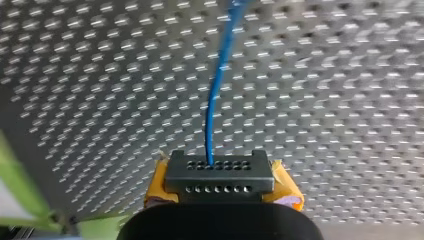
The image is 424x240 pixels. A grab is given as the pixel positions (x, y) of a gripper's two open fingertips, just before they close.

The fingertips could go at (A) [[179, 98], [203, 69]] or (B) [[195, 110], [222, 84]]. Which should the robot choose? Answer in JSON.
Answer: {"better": "B", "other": "misses"}

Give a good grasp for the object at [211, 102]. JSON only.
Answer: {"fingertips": [[196, 84], [233, 94]]}

